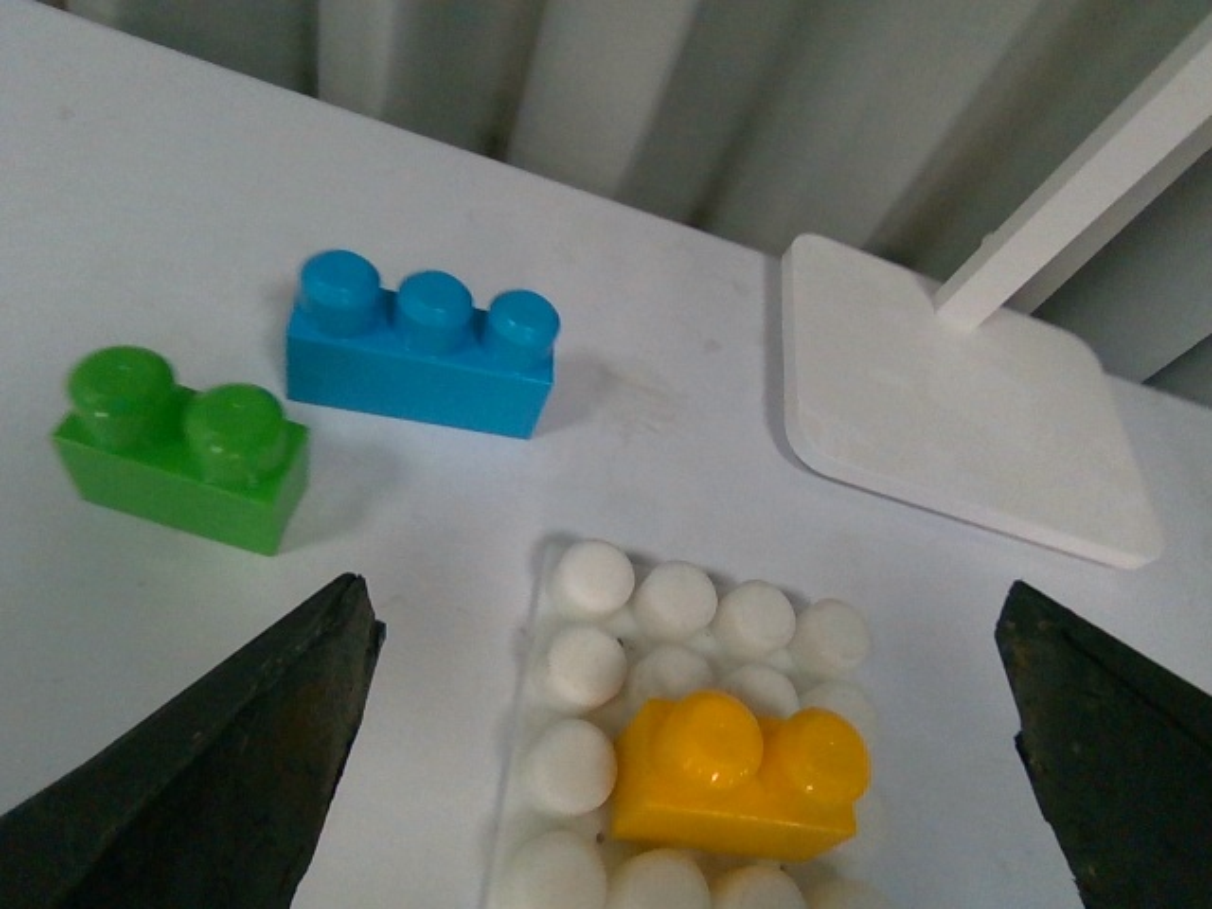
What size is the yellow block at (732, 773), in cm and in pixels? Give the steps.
True size ≈ 6.7 cm
Edge pixels: (618, 758), (864, 791)
Size in pixels = √((864 − 618)² + (791 − 758)²) = 248 px
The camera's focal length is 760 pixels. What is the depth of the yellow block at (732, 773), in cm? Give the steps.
Distance from the camera = focal length × true size ÷ size in pixels = 760 × 6.7 ÷ 248 = 20.5 cm
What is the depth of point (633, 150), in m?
0.434
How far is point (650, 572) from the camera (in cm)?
27.7
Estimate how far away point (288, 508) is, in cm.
24.8
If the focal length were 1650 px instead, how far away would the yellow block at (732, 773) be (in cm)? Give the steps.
Distance from the camera = focal length × true size ÷ size in pixels = 1650 × 6.7 ÷ 248 = 44.6 cm
